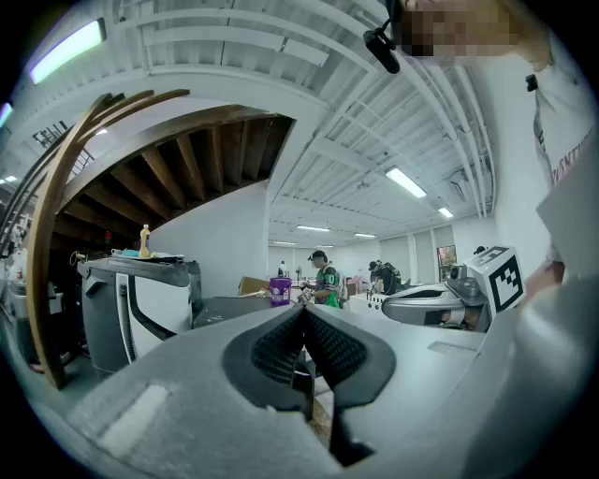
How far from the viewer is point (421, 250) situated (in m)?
4.30

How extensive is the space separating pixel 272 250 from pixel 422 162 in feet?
16.18

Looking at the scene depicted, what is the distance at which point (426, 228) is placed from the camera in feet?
13.66

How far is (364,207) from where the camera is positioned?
3540mm

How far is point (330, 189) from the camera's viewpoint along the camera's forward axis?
2822mm

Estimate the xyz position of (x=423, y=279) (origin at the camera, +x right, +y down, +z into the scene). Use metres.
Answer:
(4.437, 1.578, 4.082)

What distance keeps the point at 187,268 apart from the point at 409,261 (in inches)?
239.37

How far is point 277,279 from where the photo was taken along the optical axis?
971 millimetres

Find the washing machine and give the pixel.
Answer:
(140, 299)

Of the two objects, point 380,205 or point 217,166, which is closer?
point 217,166

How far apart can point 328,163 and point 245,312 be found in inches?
86.37

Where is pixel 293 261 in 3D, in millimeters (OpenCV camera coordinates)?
(-313, 1020, 5568)

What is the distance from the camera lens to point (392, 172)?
156.8 cm

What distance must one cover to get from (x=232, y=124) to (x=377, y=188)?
2702 mm

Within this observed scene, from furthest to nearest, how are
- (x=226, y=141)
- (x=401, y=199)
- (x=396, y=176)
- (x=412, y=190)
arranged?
(x=401, y=199) > (x=412, y=190) > (x=396, y=176) > (x=226, y=141)

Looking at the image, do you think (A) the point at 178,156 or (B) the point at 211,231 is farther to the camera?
(B) the point at 211,231

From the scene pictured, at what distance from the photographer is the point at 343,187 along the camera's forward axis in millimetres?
2707

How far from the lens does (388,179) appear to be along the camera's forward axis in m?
1.98
